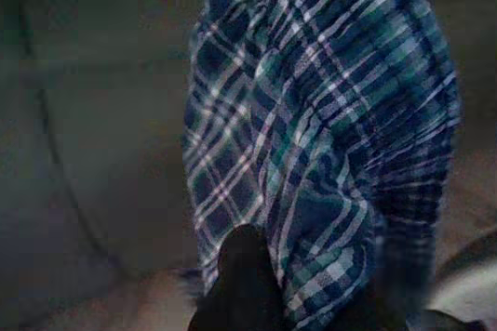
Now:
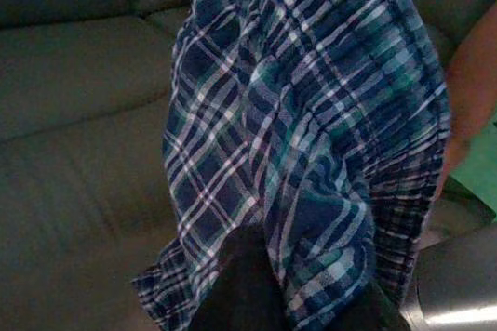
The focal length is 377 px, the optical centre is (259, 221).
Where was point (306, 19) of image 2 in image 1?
moved
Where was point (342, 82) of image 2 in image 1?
moved
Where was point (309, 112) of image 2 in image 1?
moved
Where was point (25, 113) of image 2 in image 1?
[180, 33]
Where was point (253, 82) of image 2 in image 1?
moved
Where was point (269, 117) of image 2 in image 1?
moved
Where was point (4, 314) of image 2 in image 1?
[150, 208]
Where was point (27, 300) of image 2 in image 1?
[169, 200]
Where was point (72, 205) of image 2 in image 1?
hidden
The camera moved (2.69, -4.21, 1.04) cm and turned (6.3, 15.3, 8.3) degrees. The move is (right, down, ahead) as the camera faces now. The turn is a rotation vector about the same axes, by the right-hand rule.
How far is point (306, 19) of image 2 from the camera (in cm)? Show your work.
Match in image 1: it moved, so can't triangulate
Estimated depth: about 8.3 cm
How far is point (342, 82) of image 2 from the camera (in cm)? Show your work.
Match in image 1: it moved, so can't triangulate
Estimated depth: about 8.2 cm
